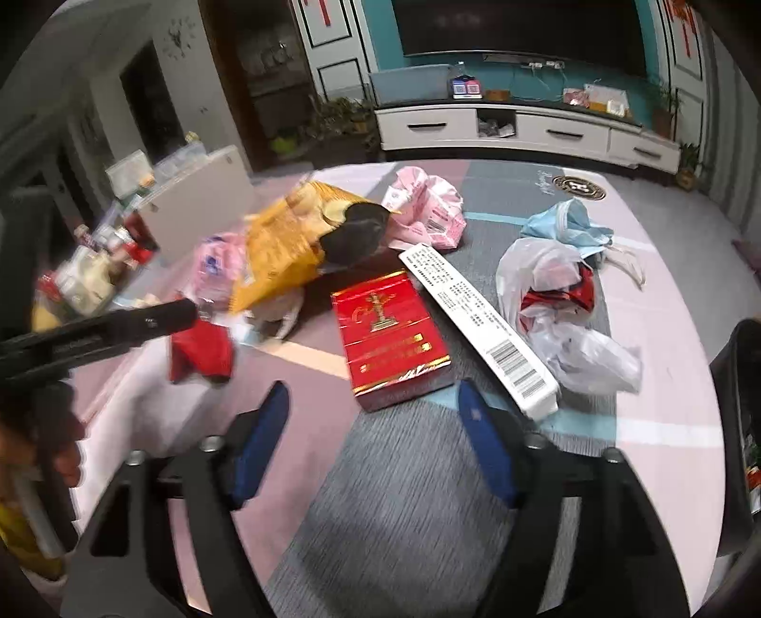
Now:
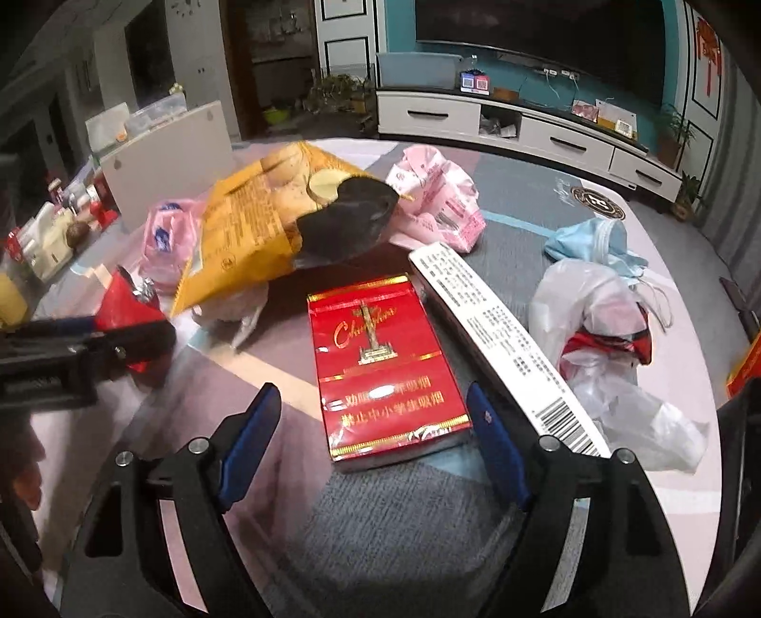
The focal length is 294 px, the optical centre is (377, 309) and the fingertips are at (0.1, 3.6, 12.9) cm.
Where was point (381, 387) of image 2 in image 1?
[388, 344]
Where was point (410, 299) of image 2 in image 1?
[405, 285]
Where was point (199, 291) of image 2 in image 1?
[251, 297]
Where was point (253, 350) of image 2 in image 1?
[295, 338]
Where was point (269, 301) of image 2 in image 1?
[305, 300]
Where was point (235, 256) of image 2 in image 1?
[276, 269]
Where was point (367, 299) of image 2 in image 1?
[375, 289]
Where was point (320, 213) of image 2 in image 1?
[334, 232]
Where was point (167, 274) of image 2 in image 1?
[219, 292]
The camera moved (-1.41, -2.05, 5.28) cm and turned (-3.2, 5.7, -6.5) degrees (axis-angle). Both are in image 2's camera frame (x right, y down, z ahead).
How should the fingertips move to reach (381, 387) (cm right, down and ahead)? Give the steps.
In image 1: (388, 344)
Lens distortion: small
Corrected for the turn = (388, 344) rotated by (3.2, -5.7, 6.5) degrees = (356, 327)
Shift in y = 327 - 387 = -60 px
Pixels from centre = 327 - 309 = 18 px
Depth = (focal length × move down - pixels from centre × move ahead) / shift = (294 × (-2.05) - 18 × 5.28) / (-60) = (-602.7 - 95.04) / (-60) = -697.74 / (-60) = 11.6 cm
Right of the camera = (x - centre x) × depth / focal length = (381 - 377) × 11.6 / 294 = 0.2 cm
Down from the camera = (y - centre y) × depth / focal length = (387 - 309) × 11.6 / 294 = 3.1 cm
Offset = (right, down, depth) - fingertips = (0.2, 3.1, 11.6) - (0.1, 3.6, 12.9) = (0.1, -0.5, -1.3) cm
Would closing now pinch that exact spot? yes
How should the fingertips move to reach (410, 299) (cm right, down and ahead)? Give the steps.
In image 1: (405, 285)
Lens distortion: small
Corrected for the turn = (405, 285) rotated by (3.2, -5.7, 6.5) degrees = (379, 270)
Shift in x = 379 - 410 = -31 px
Pixels from centre = 379 - 377 = 2 px
Depth = (focal length × move right - pixels from centre × move ahead) / shift = (294 × (-1.41) - 2 × 5.28) / (-31) = (-414.54 - 10.56) / (-31) = -425.1 / (-31) = 13.7 cm
Right of the camera = (x - centre x) × depth / focal length = (410 - 377) × 13.7 / 294 = 1.5 cm
Down from the camera = (y - centre y) × depth / focal length = (299 - 309) × 13.7 / 294 = -0.5 cm
Offset = (right, down, depth) - fingertips = (1.5, -0.5, 13.7) - (0.1, 3.6, 12.9) = (1.4, -4.1, 0.8) cm
Would closing now pinch that exact spot? no
